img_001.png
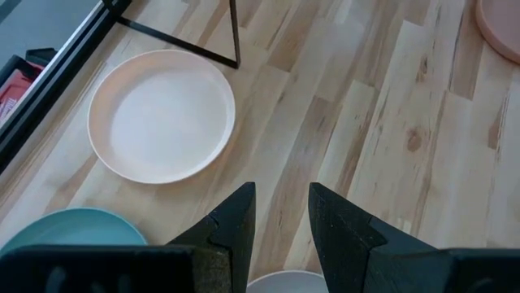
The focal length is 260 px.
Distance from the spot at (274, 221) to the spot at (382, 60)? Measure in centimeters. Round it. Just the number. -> 29
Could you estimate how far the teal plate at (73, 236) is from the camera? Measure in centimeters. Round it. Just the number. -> 30
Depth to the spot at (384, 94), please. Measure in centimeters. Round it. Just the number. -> 39
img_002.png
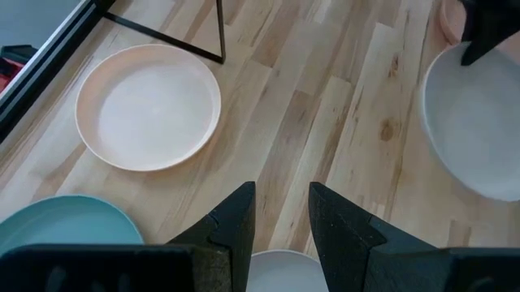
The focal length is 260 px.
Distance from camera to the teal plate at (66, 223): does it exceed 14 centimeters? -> Yes
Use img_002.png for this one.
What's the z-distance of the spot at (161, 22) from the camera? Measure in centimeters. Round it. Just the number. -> 42
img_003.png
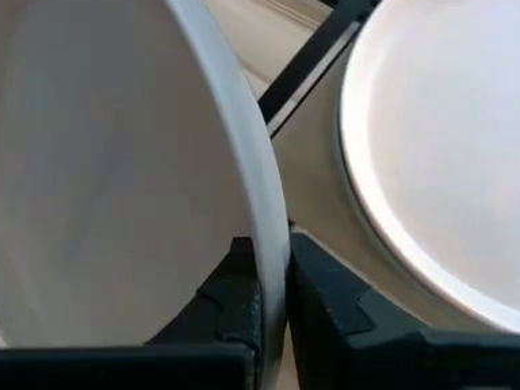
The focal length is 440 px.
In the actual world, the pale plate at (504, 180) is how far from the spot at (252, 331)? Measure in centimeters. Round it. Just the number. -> 16
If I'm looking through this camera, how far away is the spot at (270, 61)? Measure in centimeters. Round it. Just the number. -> 40
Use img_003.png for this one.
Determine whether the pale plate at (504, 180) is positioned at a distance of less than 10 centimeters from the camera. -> No
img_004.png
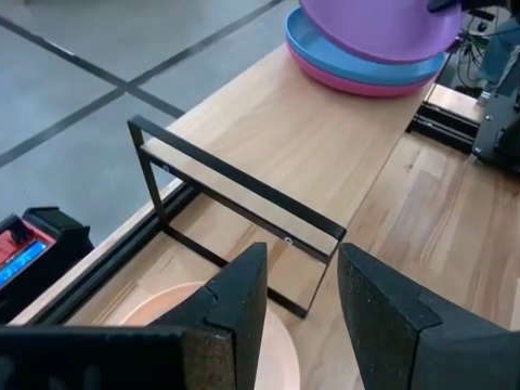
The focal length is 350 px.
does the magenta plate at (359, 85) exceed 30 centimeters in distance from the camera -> Yes
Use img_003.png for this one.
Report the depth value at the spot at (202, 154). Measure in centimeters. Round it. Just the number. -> 11
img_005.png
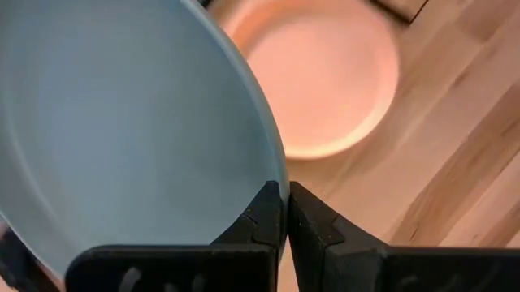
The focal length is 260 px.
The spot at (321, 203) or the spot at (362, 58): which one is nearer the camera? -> spot at (321, 203)
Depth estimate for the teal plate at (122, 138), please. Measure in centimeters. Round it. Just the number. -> 14
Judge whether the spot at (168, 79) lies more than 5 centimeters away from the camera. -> Yes
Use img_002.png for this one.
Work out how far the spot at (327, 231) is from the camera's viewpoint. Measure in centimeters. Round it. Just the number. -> 8
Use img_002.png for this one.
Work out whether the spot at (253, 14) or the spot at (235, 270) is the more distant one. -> spot at (253, 14)
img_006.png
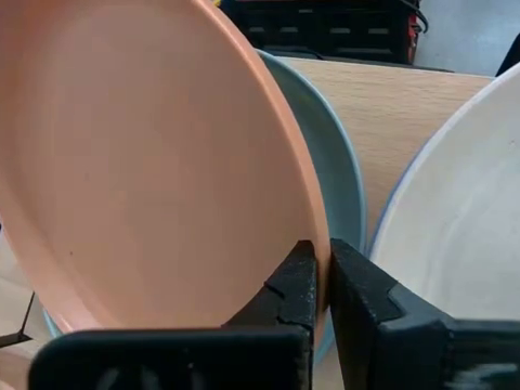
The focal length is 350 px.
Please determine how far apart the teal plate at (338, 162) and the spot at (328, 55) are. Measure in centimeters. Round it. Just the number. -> 97
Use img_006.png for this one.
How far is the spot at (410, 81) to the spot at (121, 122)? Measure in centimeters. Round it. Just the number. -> 13
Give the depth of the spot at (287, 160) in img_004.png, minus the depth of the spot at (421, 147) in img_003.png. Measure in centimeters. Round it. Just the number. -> 13
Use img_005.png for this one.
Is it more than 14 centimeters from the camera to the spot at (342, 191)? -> Yes
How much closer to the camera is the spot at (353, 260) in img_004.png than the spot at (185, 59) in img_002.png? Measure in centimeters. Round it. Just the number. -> 30
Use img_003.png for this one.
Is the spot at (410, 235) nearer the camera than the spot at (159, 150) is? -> No
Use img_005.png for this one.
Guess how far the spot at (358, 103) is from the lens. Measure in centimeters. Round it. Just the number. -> 28
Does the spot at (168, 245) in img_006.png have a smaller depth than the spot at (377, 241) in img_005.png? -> No
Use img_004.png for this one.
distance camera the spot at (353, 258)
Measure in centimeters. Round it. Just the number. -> 9
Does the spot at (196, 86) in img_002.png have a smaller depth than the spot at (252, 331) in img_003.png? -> No
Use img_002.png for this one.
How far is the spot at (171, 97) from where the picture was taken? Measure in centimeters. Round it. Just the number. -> 38
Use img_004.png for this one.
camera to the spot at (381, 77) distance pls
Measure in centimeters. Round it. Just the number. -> 37
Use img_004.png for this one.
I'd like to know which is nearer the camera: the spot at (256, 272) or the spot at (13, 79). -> spot at (256, 272)
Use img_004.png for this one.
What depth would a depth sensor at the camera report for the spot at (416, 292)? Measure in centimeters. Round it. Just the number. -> 7
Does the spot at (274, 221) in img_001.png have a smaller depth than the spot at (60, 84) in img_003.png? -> No
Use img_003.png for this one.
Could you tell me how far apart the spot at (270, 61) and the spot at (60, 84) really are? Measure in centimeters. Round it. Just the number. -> 27
